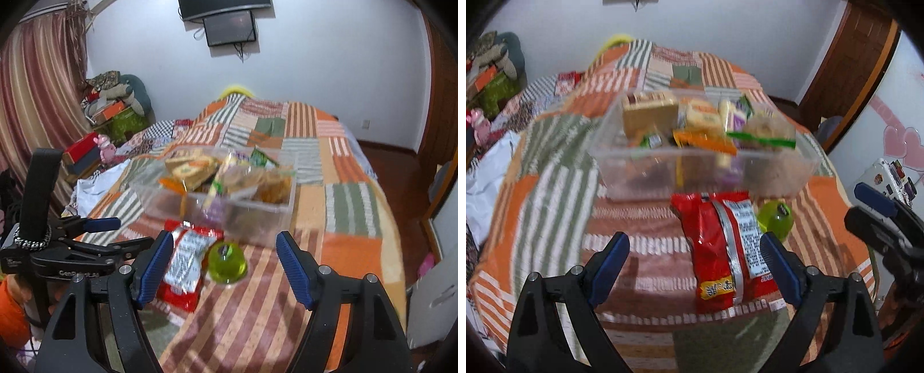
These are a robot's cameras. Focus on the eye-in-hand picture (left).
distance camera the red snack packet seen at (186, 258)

19.4 cm

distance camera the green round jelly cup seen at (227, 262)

18.3 cm

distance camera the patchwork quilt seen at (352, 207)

22.5 cm

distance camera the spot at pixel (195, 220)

25.0 cm

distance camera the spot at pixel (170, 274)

18.2 cm

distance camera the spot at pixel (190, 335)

13.4 cm

